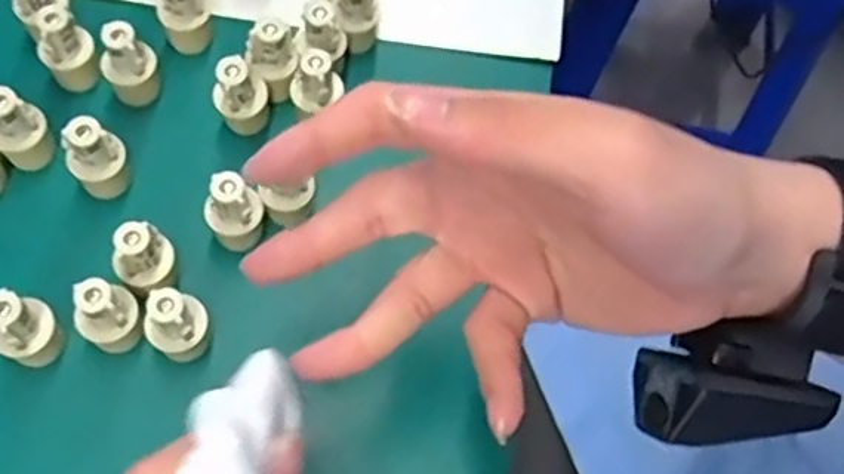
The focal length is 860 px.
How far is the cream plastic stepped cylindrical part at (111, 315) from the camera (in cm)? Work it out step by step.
Endpoints: (106, 280), (106, 352)
Actual size ≈ 2.8 cm
Size in the image = 352 - 280 = 72 px
Distance from the camera = focal length * actual size / size in the image = 860 * 2.8 / 72 = 33.4 cm
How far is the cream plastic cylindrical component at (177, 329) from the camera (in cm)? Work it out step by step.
Endpoints: (175, 289), (176, 362)
Actual size ≈ 2.9 cm
Size in the image = sqrt((176 - 175)^2 + (362 - 289)^2) = 73 px
Distance from the camera = focal length * actual size / size in the image = 860 * 2.9 / 73 = 34.2 cm
